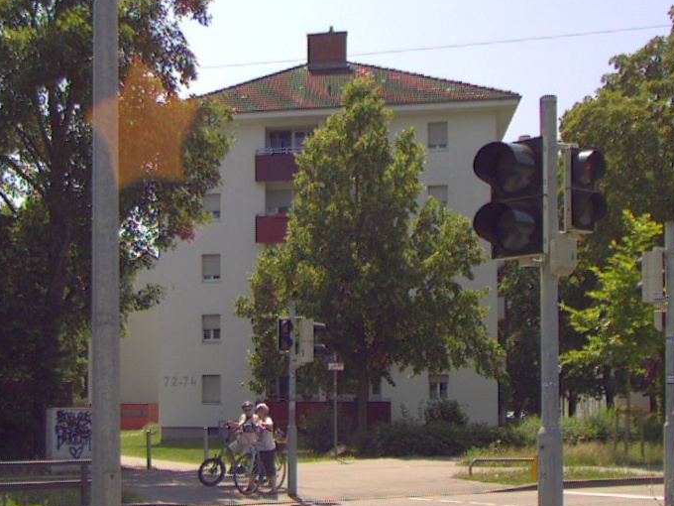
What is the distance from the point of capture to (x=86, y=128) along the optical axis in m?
5.47

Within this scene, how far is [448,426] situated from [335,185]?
8912 mm

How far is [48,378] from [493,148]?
55.9ft

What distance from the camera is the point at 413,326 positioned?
1272 inches

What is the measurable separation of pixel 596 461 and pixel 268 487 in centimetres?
835

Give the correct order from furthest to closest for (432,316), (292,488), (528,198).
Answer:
(432,316), (292,488), (528,198)

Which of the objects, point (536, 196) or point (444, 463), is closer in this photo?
point (536, 196)

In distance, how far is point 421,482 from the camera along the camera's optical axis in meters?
18.3

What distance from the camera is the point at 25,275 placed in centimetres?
2131

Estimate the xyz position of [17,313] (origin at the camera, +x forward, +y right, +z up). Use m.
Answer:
(21.27, -7.17, -1.24)

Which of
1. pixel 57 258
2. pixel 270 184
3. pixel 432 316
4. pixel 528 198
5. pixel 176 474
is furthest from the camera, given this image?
pixel 270 184

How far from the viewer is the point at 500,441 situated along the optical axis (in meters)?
24.7

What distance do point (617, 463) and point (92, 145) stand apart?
1894cm

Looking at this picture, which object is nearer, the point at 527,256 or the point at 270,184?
the point at 527,256

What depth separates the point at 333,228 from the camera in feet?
103

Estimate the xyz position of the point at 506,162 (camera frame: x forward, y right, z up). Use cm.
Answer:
(680, 109, 55)

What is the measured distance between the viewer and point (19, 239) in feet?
71.5

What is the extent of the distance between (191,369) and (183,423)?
235 centimetres

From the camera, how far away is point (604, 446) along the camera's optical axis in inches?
1016

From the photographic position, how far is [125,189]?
19279 millimetres

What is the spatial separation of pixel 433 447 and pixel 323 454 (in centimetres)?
415

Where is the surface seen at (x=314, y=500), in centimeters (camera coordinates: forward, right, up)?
(1456, -33, -358)
